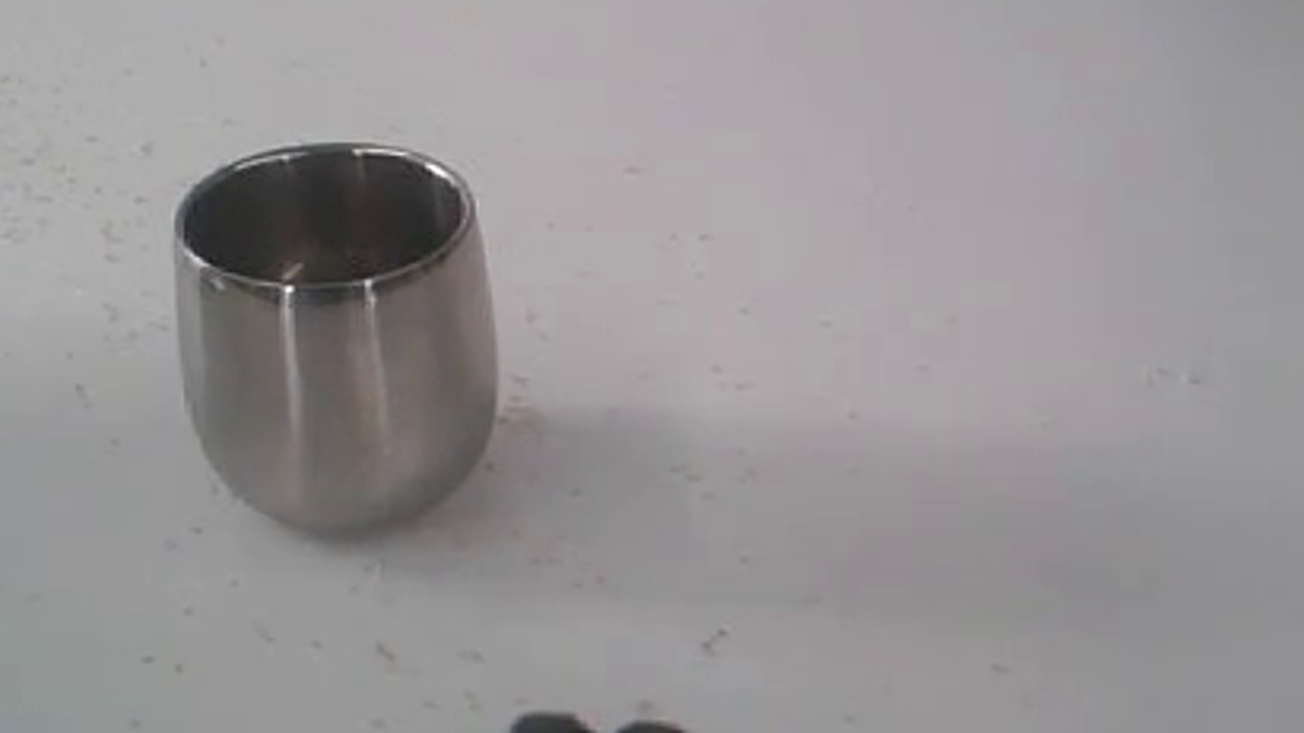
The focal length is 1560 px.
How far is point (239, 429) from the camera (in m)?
0.367
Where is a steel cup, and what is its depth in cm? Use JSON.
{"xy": [334, 344], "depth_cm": 35.2}
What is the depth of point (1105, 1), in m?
0.656
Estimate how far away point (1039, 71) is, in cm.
60.4
